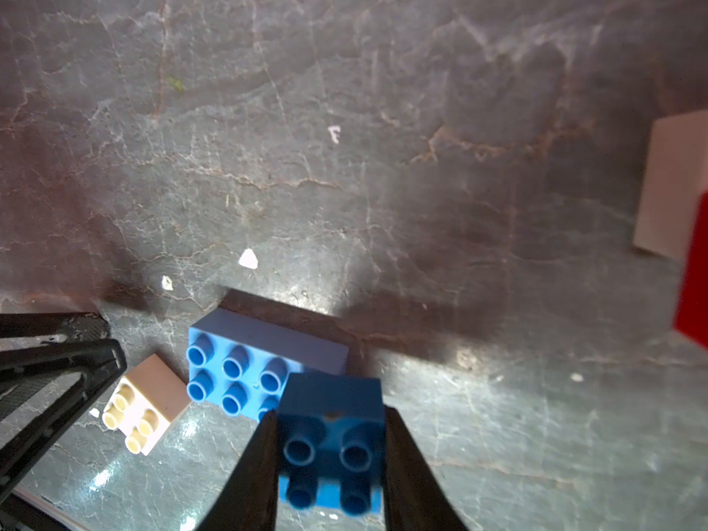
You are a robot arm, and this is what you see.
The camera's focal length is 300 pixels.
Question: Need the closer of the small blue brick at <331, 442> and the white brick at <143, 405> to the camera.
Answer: The small blue brick.

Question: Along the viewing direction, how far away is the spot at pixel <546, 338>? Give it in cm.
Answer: It's about 10.9 cm away.

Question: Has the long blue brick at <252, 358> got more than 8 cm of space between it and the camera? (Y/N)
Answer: Y.

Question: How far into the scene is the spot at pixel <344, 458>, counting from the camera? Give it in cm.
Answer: Maybe 8.6 cm.

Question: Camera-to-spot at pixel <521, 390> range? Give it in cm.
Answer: Close to 11.6 cm.

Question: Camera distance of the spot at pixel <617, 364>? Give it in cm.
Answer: Depth: 10.7 cm.

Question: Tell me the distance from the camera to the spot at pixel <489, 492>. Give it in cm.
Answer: Depth: 13.0 cm.

